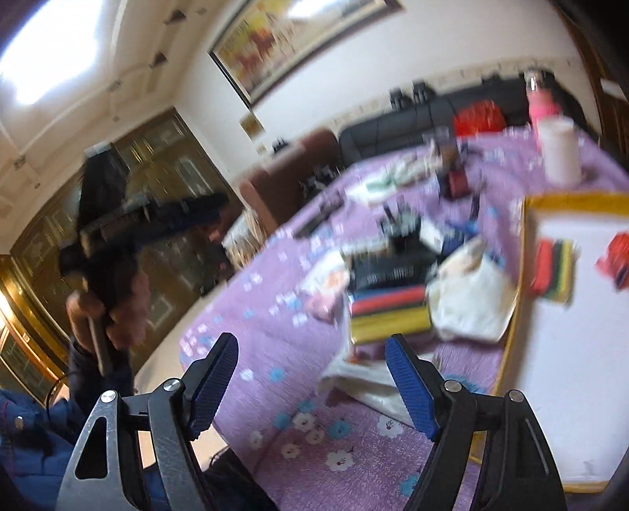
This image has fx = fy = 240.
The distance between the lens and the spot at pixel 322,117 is 187 cm.
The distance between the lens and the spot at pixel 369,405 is 20 cm.
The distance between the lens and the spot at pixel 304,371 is 27 cm.
